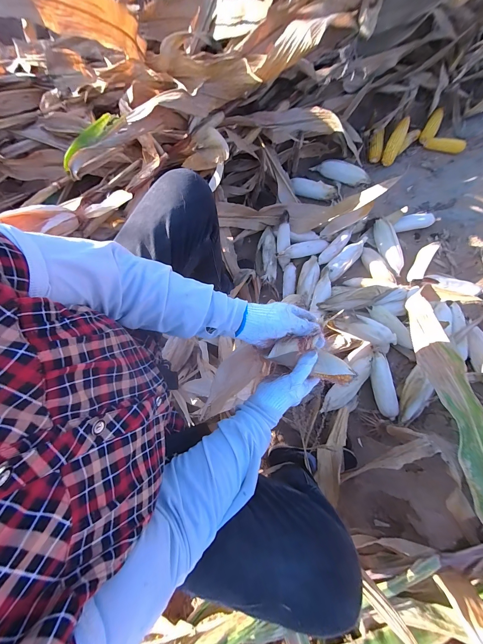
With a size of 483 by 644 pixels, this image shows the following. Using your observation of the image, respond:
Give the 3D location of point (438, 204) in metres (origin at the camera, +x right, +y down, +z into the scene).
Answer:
(0.769, -0.459, 1.026)

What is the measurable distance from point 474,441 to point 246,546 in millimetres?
590

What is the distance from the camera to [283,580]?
0.301 meters

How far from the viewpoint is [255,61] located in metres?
0.548

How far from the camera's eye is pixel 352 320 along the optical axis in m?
0.807

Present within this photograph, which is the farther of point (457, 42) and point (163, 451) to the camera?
point (457, 42)

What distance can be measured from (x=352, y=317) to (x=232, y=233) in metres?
0.499

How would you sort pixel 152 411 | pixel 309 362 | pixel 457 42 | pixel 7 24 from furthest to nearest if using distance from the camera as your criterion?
1. pixel 7 24
2. pixel 457 42
3. pixel 309 362
4. pixel 152 411

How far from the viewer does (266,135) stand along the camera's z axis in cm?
88.4

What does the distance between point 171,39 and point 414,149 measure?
0.985m

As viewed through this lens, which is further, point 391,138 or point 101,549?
point 391,138

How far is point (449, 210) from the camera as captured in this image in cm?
101.4

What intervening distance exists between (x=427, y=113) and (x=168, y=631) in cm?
183.7

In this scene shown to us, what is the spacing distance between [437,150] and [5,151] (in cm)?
151.0

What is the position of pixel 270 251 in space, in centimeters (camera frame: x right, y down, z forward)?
(10.5, -26.0, 96.5)

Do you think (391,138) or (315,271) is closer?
(315,271)

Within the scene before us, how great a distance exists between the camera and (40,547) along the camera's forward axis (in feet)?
0.579

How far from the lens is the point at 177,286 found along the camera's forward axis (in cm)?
37.9

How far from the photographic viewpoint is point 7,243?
0.237 m

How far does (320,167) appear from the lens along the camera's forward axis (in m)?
1.059

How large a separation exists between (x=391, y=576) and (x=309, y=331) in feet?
1.728

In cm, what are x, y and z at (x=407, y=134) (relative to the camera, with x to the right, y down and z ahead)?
(67.1, -75.8, 106.5)

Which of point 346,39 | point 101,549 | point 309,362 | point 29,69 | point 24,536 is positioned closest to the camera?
point 24,536
